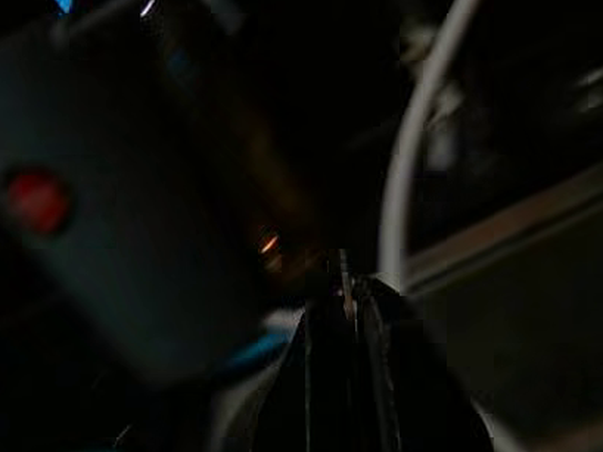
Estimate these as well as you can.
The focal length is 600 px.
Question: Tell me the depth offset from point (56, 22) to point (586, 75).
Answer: Roughly 5.5 inches.

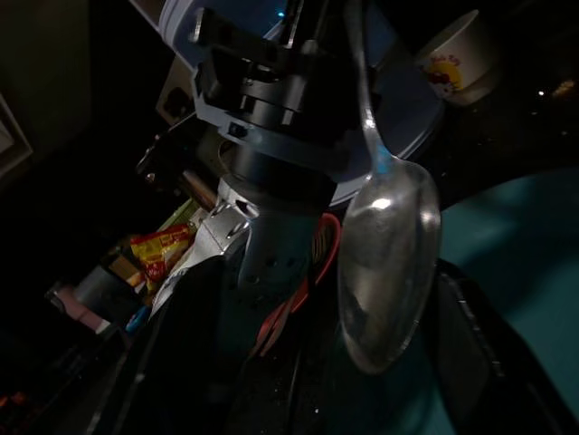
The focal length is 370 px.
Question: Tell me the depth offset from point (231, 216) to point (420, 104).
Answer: Roughly 11.1 inches.

